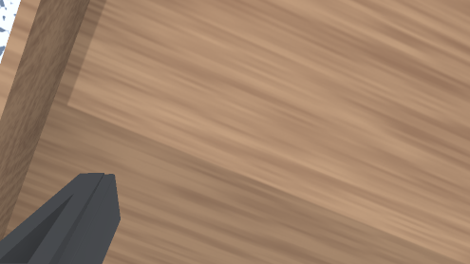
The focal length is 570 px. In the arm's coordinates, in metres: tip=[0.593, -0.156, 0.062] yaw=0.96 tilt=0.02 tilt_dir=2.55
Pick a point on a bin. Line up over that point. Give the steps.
Bin: at (310, 51)
Where the gripper would land: (312, 38)
Error right in the image ≈ -0.001 m
Error up in the image ≈ -0.004 m
Image right, in the arm's axes = (cos(yaw), sin(yaw)) = (cos(0.96), sin(0.96)) = (0.574, 0.819)
Image up, in the arm's axes = (-sin(yaw), cos(yaw)) = (-0.819, 0.574)
Move = error right · image right + error up · image up = -0.001 · (0.574, 0.819) + (-0.004) · (-0.819, 0.574) = (0.003, -0.003) m
Goal = tip + move = (0.593, -0.156) + (0.003, -0.003) = (0.596, -0.159) m
Distance to move = √(0.003² + (-0.003)²) = 0.004 m
Lined up before the move (within 0.02 m)? 0.004 < 0.02, so yes
